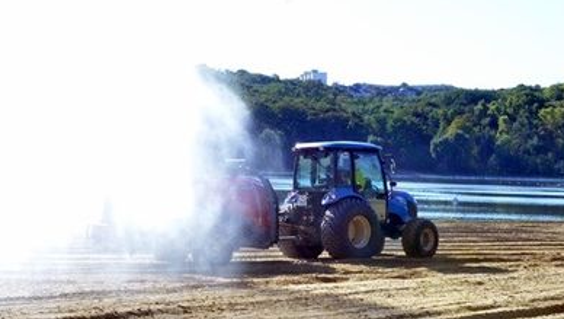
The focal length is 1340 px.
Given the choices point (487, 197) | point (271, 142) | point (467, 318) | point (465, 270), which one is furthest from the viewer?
point (487, 197)

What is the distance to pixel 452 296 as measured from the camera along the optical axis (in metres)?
18.5

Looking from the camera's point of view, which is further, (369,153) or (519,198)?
(519,198)

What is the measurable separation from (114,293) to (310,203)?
804 cm

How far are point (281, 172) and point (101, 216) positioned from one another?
89.9 ft

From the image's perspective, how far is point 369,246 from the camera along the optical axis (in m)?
24.9

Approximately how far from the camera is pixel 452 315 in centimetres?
1629

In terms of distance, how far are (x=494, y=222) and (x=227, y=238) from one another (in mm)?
26718

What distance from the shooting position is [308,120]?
72436mm

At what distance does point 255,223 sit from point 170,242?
149 centimetres

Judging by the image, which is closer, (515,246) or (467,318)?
(467,318)

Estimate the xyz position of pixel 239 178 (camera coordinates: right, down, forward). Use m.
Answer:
(-0.75, 0.33, 23.36)

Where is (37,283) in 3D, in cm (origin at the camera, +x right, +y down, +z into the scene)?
(-337, 170, 1846)

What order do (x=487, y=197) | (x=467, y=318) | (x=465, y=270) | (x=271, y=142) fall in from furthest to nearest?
(x=487, y=197) → (x=271, y=142) → (x=465, y=270) → (x=467, y=318)

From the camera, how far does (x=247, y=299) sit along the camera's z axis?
17408 millimetres

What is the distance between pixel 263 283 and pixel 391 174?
23.6ft

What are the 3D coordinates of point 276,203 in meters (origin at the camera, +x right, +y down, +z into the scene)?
(-0.09, 0.77, 23.71)

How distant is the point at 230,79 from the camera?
76.0 m

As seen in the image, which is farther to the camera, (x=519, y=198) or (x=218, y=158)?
(x=519, y=198)

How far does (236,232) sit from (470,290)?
4.93 metres

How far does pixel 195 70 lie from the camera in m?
34.6

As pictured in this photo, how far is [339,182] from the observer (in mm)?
25251

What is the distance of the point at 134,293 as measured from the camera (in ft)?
58.0
